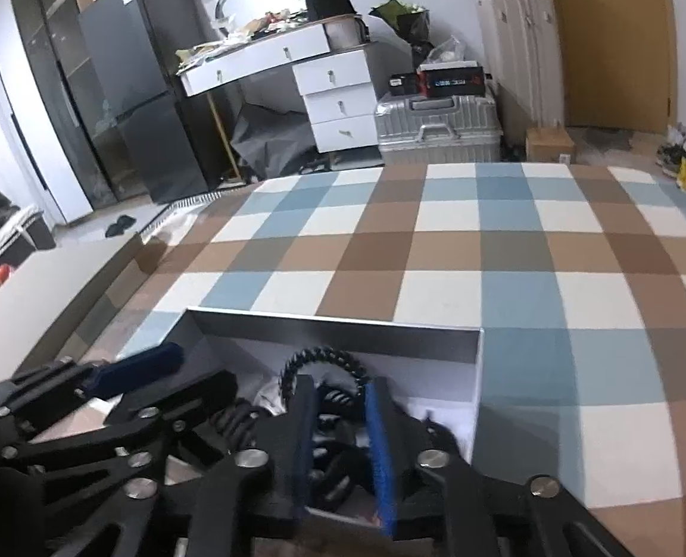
| estimated depth of point (x=49, y=390) (m) | 0.128 |
| deeper of point (x=213, y=100) and point (x=378, y=241) | point (x=213, y=100) |
| depth order point (x=564, y=112) vs point (x=494, y=465) - farther | point (x=564, y=112) |
| direct distance point (x=305, y=166)–point (x=213, y=100) (m) | 0.684 |
| depth at point (x=26, y=277) (m) | 0.462 |
